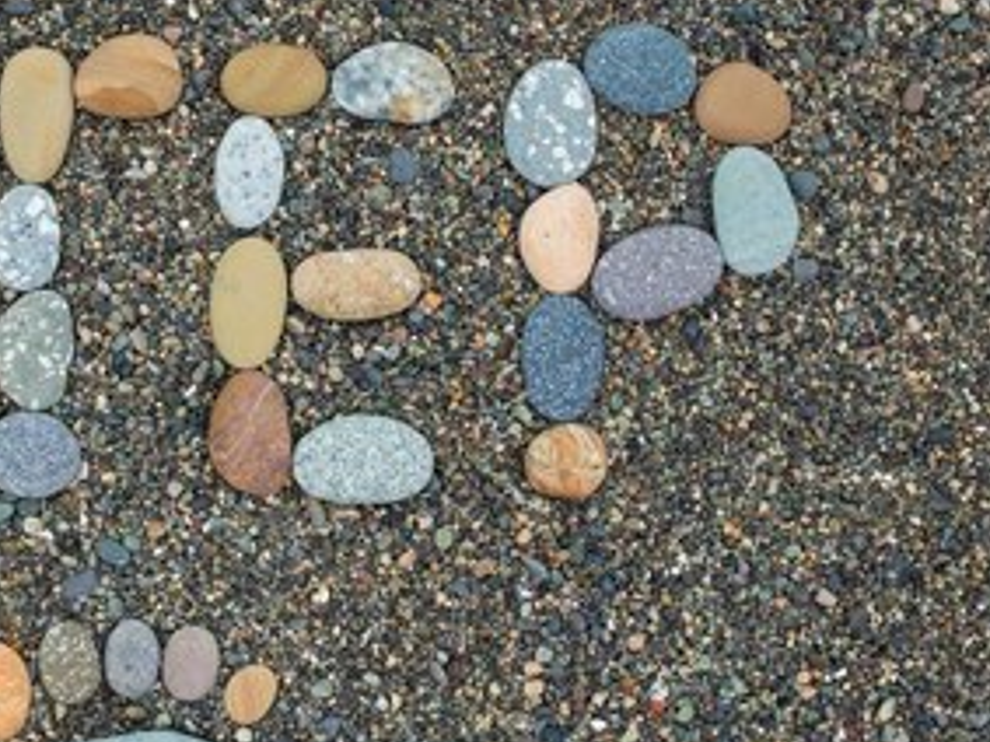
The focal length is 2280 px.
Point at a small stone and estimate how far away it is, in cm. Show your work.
Position in the image: (655, 274)
Endpoints: (592, 295), (718, 253)
Size in pixels = sqrt((718 - 592)**2 + (295 - 253)**2) = 133 px
Actual size ~ 4.6 cm
Depth = focal length * actual size / size in pixels = 2280 * 4.6 / 133 = 78.9 cm
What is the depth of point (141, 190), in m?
0.788
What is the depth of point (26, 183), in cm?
78.6
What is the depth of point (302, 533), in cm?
78.4
